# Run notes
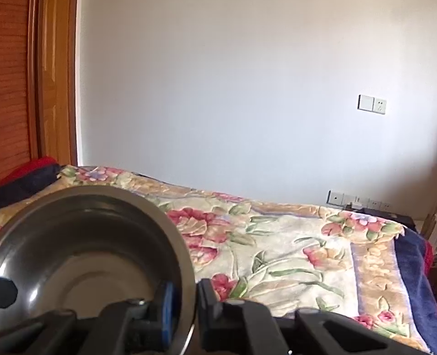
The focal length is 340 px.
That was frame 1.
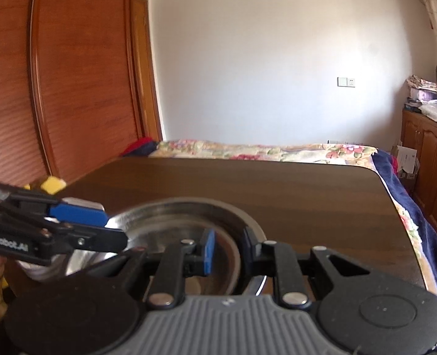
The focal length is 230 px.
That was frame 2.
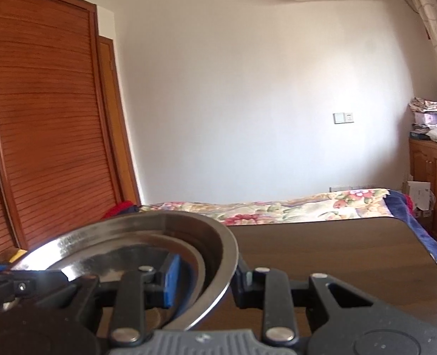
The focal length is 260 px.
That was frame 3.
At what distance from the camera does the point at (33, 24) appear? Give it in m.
~0.85 metres
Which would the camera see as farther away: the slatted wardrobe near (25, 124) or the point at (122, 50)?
The point at (122, 50)
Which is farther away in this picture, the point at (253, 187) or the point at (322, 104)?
The point at (253, 187)
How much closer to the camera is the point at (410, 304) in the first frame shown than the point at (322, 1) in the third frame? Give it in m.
0.92 metres
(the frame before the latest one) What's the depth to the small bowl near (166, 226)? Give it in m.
~0.18 metres
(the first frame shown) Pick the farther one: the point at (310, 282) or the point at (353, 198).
The point at (353, 198)
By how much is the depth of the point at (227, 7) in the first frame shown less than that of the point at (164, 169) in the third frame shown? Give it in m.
0.59 metres
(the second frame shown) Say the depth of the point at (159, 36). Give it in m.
~2.04 metres
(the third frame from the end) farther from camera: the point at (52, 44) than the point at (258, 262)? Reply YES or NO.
YES
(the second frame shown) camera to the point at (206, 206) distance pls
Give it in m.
~0.17 metres
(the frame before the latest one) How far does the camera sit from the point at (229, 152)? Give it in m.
~1.36 metres
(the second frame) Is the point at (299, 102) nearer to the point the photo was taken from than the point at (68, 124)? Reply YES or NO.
NO
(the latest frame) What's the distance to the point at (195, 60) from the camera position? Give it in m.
~2.09 metres
